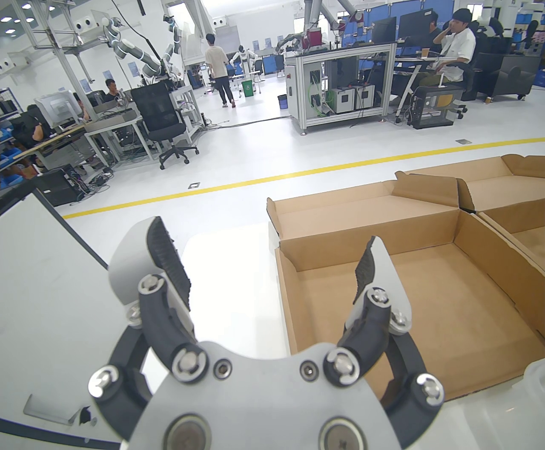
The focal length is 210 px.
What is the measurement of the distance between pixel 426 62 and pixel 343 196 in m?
3.039

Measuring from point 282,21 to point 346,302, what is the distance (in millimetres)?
6581

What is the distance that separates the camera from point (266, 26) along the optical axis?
4740 mm

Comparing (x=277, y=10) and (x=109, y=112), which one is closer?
(x=109, y=112)

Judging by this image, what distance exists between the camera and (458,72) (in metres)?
2.326

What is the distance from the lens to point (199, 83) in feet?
18.882

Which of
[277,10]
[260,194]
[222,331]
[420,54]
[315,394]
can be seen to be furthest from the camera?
[277,10]

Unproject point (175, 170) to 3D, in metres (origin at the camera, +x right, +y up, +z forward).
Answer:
(-1.219, 0.774, 2.741)

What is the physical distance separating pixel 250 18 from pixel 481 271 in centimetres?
687.1

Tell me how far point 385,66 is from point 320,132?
1132 mm

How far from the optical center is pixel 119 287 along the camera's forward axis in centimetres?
8.3

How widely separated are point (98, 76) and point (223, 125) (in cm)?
271.1

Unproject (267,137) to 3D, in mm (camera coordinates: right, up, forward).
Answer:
(42, 1373, 3070)

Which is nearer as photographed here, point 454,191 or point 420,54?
point 454,191

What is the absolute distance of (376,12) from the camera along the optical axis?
2602 mm

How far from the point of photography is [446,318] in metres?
0.259

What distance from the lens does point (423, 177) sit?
41.1cm

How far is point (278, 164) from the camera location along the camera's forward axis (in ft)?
7.625

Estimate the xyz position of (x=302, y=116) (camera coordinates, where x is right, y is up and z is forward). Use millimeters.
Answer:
(514, 1526, 2776)

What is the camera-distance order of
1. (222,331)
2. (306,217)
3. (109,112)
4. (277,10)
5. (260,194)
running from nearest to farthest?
(222,331)
(306,217)
(260,194)
(109,112)
(277,10)

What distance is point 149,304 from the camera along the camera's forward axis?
7.6 centimetres

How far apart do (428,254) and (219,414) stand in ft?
1.358

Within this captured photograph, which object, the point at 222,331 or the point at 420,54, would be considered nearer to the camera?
the point at 222,331
